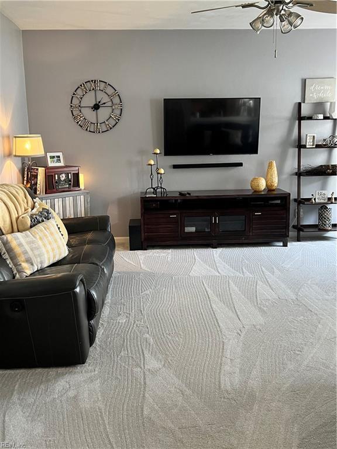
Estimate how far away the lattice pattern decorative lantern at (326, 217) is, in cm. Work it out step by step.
Edges: (325, 204), (325, 230)
Real size ≈ 32.3 cm
Apparent size = 230 - 204 = 26 px
Focal length ≈ 450 px
Depth = focal length * real size / apparent size = 450 * 32.3 / 26 = 559.0 cm
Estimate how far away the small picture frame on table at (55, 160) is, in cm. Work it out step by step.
Edges: (46, 159), (63, 159)
Real size ≈ 20.7 cm
Apparent size = 63 - 46 = 17 px
Depth = focal length * real size / apparent size = 450 * 20.7 / 17 = 547.9 cm
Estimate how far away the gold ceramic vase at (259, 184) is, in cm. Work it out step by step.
Edges: (250, 184), (265, 184)
Real size ≈ 19.4 cm
Apparent size = 265 - 250 = 15 px
Depth = focal length * real size / apparent size = 450 * 19.4 / 15 = 582.0 cm
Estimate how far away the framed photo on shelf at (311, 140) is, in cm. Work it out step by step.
Edges: (310, 134), (310, 148)
Real size ≈ 17.3 cm
Apparent size = 148 - 134 = 14 px
Depth = focal length * real size / apparent size = 450 * 17.3 / 14 = 556.1 cm
